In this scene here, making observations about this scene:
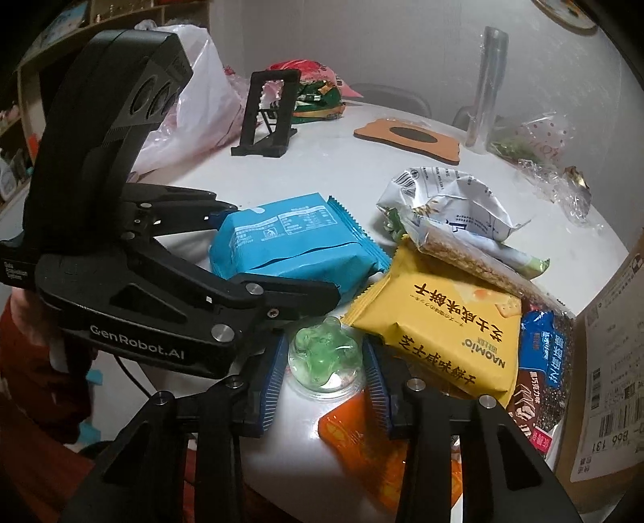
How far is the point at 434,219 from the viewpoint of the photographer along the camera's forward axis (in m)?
0.168

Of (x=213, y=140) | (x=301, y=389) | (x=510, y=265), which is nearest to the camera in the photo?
(x=301, y=389)

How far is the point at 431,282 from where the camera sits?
0.372 ft

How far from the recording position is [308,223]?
0.446 ft

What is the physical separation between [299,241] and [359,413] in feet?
0.297

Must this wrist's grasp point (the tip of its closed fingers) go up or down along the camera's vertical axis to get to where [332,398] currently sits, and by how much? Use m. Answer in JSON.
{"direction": "down", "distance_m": 0.024}

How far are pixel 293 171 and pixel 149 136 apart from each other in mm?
189

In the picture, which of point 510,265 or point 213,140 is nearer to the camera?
point 510,265

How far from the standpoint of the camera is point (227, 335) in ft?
0.232

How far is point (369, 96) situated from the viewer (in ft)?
2.513

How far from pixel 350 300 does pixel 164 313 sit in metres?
0.102

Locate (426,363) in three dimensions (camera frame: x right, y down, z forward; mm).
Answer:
(47, 40, 97)

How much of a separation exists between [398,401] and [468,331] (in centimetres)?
5.3

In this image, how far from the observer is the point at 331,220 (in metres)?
0.139

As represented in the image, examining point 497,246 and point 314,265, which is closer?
point 314,265

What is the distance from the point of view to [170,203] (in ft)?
0.409

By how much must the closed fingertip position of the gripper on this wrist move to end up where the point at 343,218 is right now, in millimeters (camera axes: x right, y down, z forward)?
(13, -70, 16)

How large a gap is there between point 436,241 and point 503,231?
7.5cm

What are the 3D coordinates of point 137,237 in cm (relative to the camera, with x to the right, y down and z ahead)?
(-7.9, -1.6, 8.4)

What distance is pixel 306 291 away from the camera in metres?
0.112

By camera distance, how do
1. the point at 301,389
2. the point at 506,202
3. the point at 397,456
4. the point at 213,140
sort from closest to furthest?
1. the point at 397,456
2. the point at 301,389
3. the point at 506,202
4. the point at 213,140

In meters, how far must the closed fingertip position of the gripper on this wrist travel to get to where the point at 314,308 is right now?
0.023

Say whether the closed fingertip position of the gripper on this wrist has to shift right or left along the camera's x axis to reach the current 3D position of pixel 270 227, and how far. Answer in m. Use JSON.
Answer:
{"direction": "left", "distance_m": 0.029}

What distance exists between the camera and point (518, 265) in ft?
0.454

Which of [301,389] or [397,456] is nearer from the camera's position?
[397,456]

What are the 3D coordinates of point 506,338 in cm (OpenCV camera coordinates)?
(9.3, 3.2, 9.5)

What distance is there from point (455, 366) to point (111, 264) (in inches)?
5.54
